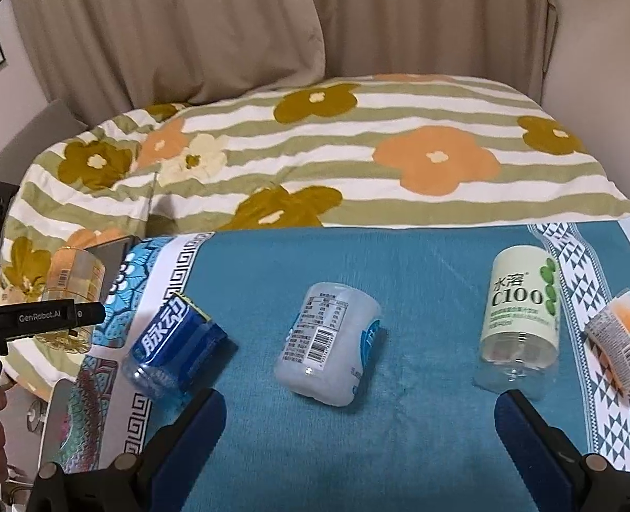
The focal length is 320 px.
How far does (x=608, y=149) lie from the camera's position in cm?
65.4

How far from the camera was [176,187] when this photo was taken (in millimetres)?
830

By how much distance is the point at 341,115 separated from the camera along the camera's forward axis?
0.869m

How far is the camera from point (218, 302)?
31.8 centimetres

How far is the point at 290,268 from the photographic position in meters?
0.326

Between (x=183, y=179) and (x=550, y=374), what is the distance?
930 mm

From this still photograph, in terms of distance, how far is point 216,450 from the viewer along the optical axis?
222 millimetres

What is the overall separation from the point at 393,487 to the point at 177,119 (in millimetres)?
1307

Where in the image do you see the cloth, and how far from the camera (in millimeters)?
(357, 469), 194 millimeters

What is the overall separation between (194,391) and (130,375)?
6.5 centimetres

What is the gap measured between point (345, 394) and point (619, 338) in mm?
225

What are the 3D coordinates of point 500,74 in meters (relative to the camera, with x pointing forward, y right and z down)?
(1.066, 0.752, -0.827)

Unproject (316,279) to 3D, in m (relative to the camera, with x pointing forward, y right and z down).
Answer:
(0.311, 0.002, 0.023)

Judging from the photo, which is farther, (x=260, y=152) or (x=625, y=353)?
(x=260, y=152)

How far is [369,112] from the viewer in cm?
85.4

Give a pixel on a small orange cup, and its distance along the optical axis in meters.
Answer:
[629,345], 0.152 meters

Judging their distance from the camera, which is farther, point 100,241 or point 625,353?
point 100,241

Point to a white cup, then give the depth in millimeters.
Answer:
[330, 343], 202 millimeters

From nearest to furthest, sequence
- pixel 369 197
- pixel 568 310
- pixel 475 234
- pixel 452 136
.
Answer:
pixel 568 310 → pixel 475 234 → pixel 369 197 → pixel 452 136

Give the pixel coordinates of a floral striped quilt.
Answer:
(357,154)

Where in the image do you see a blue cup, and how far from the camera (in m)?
(176, 345), 0.231 m

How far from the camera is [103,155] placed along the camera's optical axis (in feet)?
3.272
